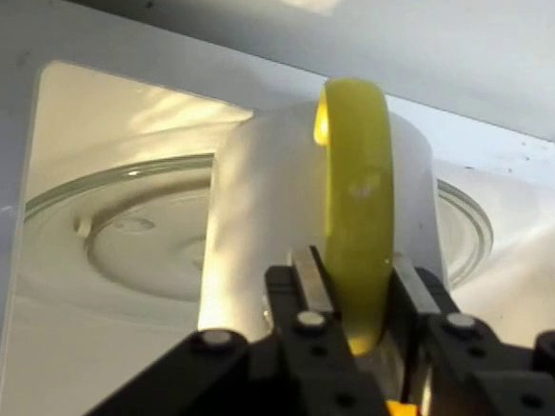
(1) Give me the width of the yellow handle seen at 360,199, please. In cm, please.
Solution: 1.7
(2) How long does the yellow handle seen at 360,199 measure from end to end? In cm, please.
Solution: 7.3
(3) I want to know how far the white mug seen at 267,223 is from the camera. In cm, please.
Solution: 18.2
